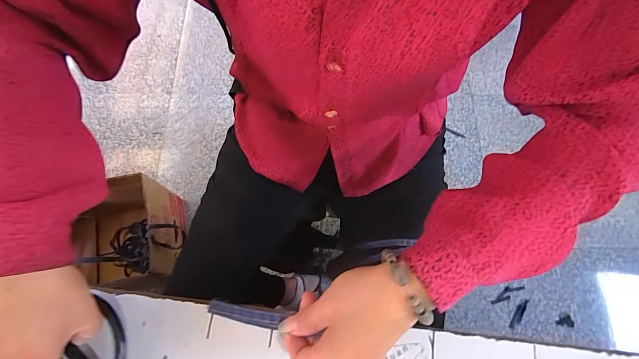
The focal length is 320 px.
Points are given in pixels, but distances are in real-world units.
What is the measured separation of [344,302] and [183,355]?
0.536 feet

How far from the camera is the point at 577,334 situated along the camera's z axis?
0.979 metres

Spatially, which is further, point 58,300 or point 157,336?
point 157,336

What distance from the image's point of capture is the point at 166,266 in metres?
0.859

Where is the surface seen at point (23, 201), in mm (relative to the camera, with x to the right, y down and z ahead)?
(-205, 15, 220)

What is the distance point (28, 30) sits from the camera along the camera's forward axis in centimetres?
25.0

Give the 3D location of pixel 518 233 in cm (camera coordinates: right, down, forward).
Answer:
(13.6, 3.7, 21.7)

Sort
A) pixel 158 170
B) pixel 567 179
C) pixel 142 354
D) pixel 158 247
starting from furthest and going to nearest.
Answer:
1. pixel 158 170
2. pixel 158 247
3. pixel 142 354
4. pixel 567 179

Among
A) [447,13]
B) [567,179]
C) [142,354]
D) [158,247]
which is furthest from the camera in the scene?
[158,247]

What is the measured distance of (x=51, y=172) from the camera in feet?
0.800

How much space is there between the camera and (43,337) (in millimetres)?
226

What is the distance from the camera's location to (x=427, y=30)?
21.3 cm

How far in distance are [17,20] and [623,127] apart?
45.7 centimetres

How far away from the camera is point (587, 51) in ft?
0.713

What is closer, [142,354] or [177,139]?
[142,354]

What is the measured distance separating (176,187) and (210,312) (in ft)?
3.124

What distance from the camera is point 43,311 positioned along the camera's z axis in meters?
0.225

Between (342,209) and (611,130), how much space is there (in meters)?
0.439

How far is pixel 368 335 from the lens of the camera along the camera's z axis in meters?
0.216

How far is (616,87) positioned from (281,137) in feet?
1.266

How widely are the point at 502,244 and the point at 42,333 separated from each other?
0.327m

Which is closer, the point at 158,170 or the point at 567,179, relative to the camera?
the point at 567,179

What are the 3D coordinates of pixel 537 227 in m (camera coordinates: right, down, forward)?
(0.149, 0.033, 0.217)
